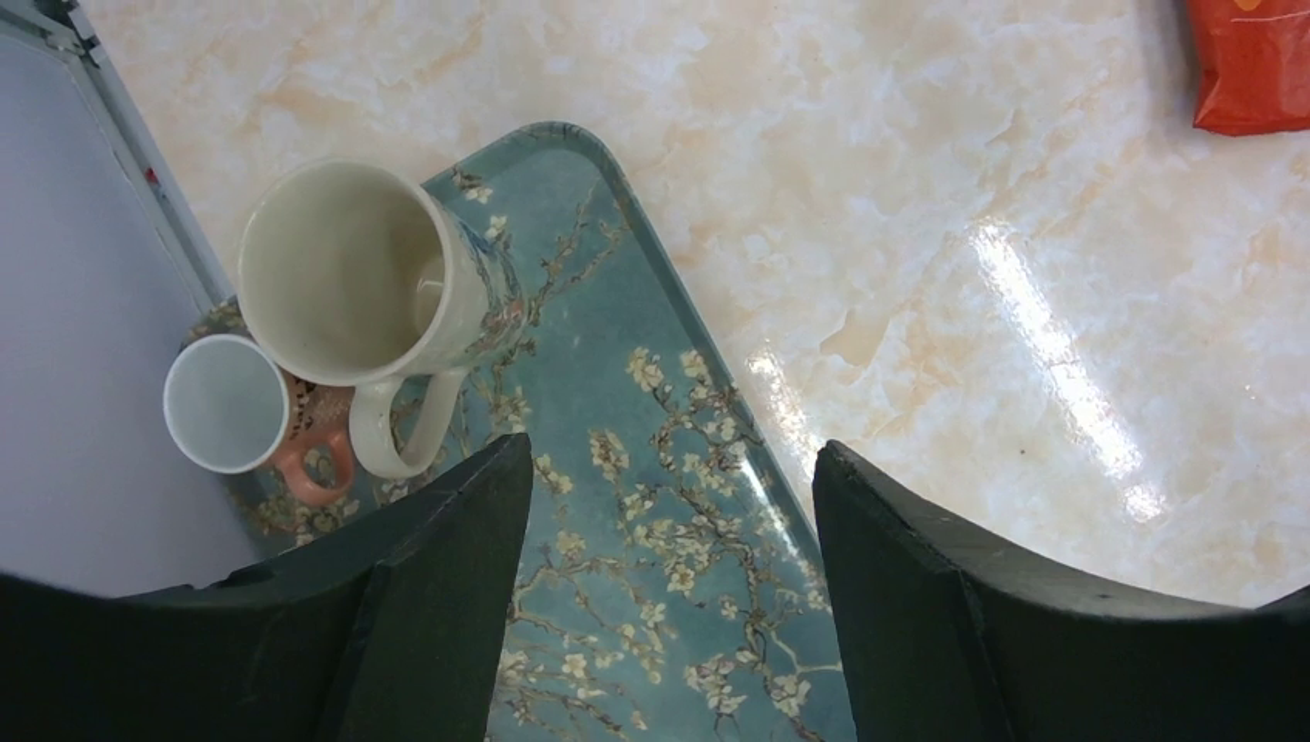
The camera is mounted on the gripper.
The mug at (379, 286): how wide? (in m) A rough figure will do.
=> Approx. 0.09 meters
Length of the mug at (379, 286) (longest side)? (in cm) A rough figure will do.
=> Approx. 12 centimeters
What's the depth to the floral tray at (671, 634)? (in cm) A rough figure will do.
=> Approx. 40 centimeters
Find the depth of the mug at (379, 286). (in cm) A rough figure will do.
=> Approx. 36 centimeters
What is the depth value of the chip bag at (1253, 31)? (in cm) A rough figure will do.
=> Approx. 34 centimeters
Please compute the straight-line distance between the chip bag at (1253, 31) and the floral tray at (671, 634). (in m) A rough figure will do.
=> Approx. 0.45 meters
